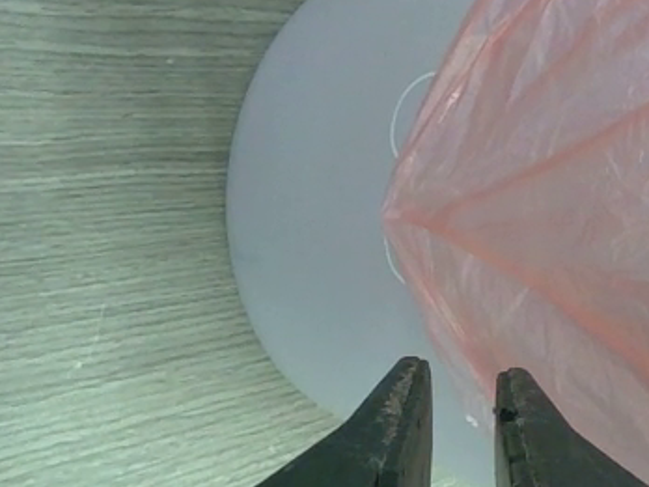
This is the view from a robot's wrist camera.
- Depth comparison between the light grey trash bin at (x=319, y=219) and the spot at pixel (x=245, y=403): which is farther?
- the spot at pixel (x=245, y=403)
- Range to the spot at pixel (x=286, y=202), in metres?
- about 0.247 m
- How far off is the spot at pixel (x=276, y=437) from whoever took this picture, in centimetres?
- about 30.4 cm
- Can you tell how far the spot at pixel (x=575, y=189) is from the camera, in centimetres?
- about 14.4 cm
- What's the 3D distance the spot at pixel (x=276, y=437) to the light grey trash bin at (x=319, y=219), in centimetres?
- about 10.8 cm
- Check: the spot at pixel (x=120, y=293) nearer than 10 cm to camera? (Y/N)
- N
